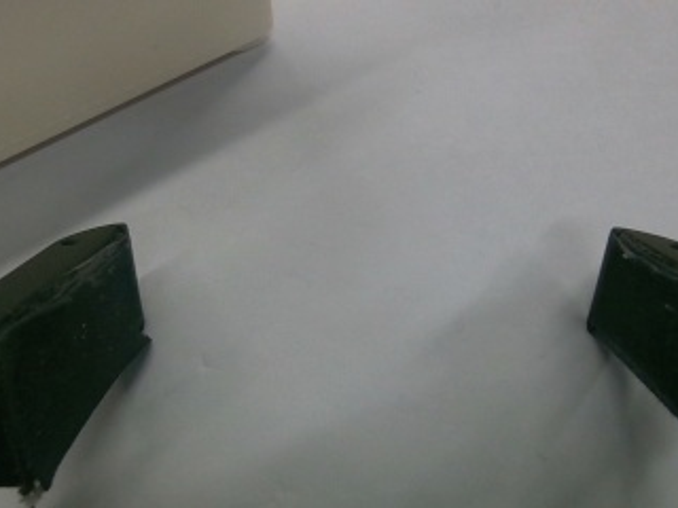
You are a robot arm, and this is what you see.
Q1. What's nearer the camera in this picture, point (568, 398) or point (401, 130)? Reply in plain English.
A1. Of point (568, 398) and point (401, 130), nearest the camera position is point (568, 398).

Q2. Please determine how far apart the white box at pixel (45, 87) and point (568, 398) are. Give it in inches. Roughly is fine. Reply in plain English.
A2. The straight-line distance between the white box at pixel (45, 87) and point (568, 398) is 5 in.

Q3. Which is the more faraway one, point (378, 85) or the white box at pixel (45, 87)? Reply in plain English.
A3. From the camera's viewpoint, the farther of point (378, 85) and the white box at pixel (45, 87) is point (378, 85).

